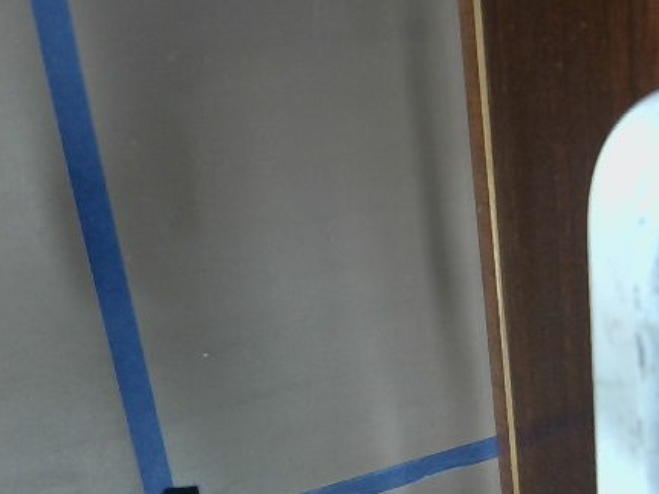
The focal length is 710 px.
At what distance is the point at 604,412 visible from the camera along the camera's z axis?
0.122 m

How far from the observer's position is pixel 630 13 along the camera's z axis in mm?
167

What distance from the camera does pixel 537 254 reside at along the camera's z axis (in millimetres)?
234

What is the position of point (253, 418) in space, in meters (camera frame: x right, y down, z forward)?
(-0.028, 0.063, 0.260)

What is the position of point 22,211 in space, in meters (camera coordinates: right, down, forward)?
(-0.095, -0.011, 0.223)

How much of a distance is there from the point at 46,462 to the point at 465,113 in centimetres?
18.9

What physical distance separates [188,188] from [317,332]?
7.0cm

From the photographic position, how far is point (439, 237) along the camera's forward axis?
0.870 ft

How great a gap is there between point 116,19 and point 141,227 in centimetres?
6.5

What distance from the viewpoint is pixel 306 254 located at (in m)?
0.252

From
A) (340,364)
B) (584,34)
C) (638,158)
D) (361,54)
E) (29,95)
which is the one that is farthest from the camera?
(340,364)

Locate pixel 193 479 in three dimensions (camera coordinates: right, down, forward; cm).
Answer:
(-4.9, 8.4, 26.0)

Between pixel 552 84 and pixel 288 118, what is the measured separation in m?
0.086

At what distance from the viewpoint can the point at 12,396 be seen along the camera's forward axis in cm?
23.5

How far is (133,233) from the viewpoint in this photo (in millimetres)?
234

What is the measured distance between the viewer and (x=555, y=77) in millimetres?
202

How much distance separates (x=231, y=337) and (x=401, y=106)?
10.1cm

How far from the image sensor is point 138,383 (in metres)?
0.246

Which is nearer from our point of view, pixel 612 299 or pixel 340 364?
pixel 612 299

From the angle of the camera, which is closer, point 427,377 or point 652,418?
point 652,418

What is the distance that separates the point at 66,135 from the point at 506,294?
0.160m

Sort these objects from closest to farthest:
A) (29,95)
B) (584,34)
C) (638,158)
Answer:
1. (638,158)
2. (584,34)
3. (29,95)

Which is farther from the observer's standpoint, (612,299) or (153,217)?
(153,217)
